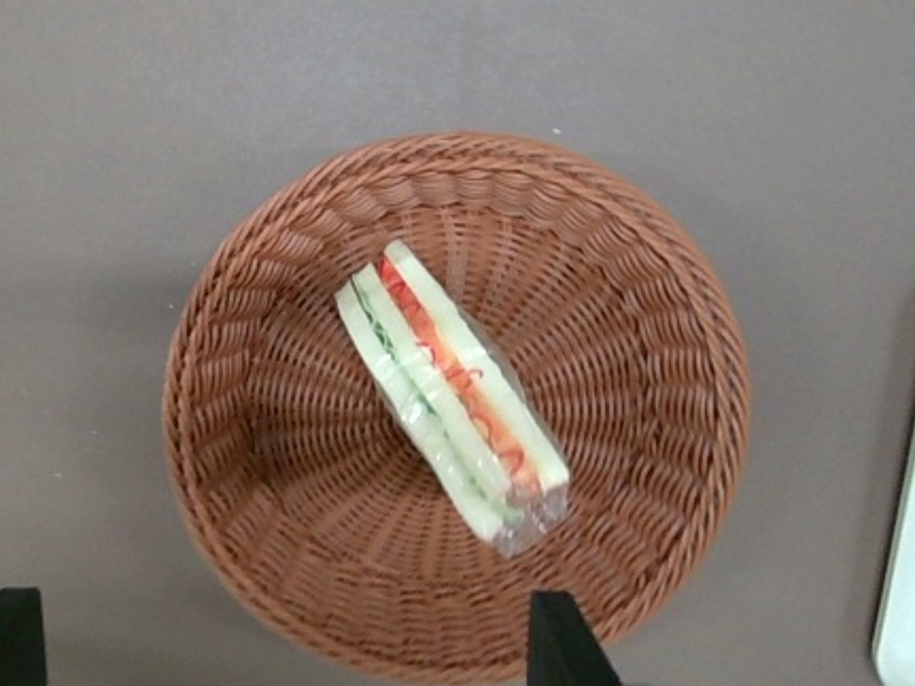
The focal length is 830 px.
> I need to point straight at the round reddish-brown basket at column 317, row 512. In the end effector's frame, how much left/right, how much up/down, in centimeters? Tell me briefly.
Move the gripper 0.7 centimetres left and 9.7 centimetres down.
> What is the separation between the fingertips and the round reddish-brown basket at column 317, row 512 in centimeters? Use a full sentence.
Right now, the round reddish-brown basket at column 317, row 512 is 31.1 centimetres from the gripper tips.
